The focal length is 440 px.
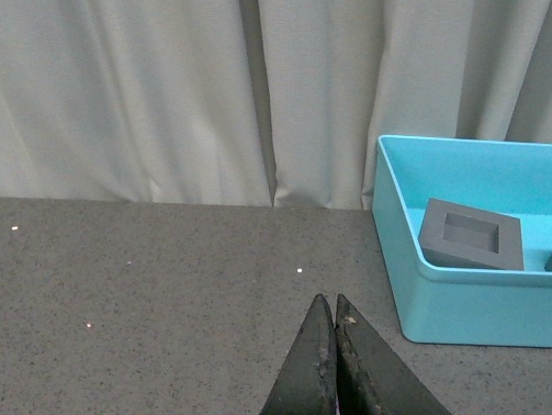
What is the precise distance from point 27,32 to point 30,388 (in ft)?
1.157

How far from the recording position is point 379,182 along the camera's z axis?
20.64 inches

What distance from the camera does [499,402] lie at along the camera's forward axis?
0.354m

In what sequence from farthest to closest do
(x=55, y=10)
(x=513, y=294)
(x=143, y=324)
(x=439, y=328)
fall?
1. (x=55, y=10)
2. (x=143, y=324)
3. (x=439, y=328)
4. (x=513, y=294)

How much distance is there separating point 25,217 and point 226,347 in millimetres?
334

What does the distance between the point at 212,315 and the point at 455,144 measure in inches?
14.05

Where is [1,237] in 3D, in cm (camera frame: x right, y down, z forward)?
(-32.5, 3.6, 51.8)

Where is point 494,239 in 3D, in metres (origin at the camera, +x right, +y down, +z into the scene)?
(0.210, 0.031, 0.415)

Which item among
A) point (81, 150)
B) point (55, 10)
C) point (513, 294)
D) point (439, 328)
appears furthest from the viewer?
point (81, 150)

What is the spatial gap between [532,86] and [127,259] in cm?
51.9

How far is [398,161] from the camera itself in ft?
1.810

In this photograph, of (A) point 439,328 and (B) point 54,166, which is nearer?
(A) point 439,328

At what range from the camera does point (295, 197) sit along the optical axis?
0.569 m

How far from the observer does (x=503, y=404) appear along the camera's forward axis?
35.2 cm

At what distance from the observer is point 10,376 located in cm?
36.3

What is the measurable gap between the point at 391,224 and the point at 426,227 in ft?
0.166

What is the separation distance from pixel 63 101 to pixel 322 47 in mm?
298

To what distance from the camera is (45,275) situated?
1.529 feet

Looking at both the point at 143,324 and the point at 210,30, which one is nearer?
the point at 143,324

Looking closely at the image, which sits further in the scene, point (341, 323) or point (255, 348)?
point (255, 348)

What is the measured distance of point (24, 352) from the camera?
382 mm

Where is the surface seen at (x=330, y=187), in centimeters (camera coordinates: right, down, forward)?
(7.2, -2.6, 57.9)

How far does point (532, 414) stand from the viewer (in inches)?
13.58
